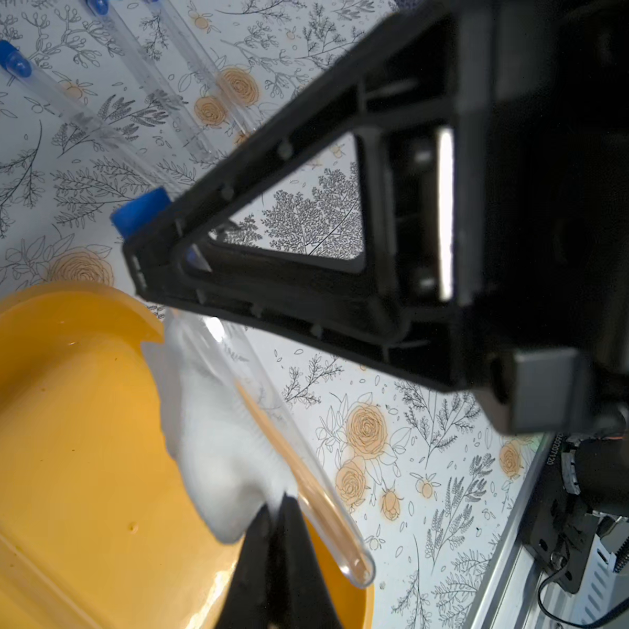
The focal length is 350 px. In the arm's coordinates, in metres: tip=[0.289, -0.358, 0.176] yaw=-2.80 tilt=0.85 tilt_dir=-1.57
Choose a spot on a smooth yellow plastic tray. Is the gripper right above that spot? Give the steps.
Smooth yellow plastic tray: at (15, 424)
Going straight down, the gripper lands at: (187, 469)
Offset right in the image ≈ -0.099 m
Offset up in the image ≈ 0.026 m
Image right, in the arm's axes = (cos(yaw), sin(yaw)) = (cos(-2.80), sin(-2.80)) = (-0.942, -0.335)
Image up, in the arm's axes = (-sin(yaw), cos(yaw)) = (0.335, -0.942)
Move = offset right × image right + offset up × image up = -0.099 × (-0.942, -0.335) + 0.026 × (0.335, -0.942) = (0.102, 0.009) m
Target = tip + move = (0.289, -0.358) + (0.102, 0.009) = (0.391, -0.349) m
Length of the move = √(0.102² + 0.009²) = 0.102 m
Lined up (within 0.02 m)? 0.102 ≥ 0.02, so no
